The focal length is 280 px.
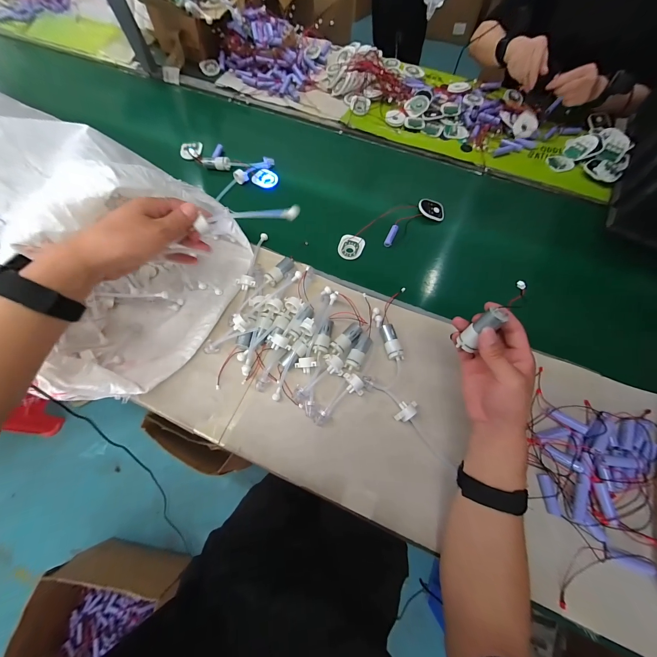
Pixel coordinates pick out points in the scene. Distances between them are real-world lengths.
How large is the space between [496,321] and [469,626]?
13.27 inches

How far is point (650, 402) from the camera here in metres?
0.423

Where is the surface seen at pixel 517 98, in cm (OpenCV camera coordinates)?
(50.0, -60.8, 73.9)

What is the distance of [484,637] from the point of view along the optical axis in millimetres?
296

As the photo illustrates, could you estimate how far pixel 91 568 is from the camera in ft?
3.012

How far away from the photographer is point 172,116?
0.988m

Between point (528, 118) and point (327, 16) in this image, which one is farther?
point (327, 16)

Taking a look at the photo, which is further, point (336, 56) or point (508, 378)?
point (336, 56)

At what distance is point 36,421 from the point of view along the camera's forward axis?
3.778 ft

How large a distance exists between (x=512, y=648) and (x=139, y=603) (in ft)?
3.775

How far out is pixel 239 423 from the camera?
44.3 cm

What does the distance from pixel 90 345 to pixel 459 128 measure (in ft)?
3.064

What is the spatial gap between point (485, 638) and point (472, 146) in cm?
87.6

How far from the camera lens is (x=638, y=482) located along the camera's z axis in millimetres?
387

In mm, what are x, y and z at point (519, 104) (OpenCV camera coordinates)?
(491, -577, 720)

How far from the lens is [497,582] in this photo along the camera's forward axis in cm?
30.1

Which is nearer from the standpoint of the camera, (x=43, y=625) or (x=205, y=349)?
(x=205, y=349)

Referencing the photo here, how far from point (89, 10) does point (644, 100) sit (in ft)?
5.658

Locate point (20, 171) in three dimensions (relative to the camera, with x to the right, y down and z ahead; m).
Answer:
(-0.429, -0.218, 0.390)

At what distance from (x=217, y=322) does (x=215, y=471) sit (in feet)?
1.936

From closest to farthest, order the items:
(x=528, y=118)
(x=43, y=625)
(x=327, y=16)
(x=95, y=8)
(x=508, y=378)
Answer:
(x=508, y=378)
(x=528, y=118)
(x=43, y=625)
(x=95, y=8)
(x=327, y=16)

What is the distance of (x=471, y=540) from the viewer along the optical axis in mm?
324

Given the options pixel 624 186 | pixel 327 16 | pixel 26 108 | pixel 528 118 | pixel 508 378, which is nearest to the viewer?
pixel 508 378
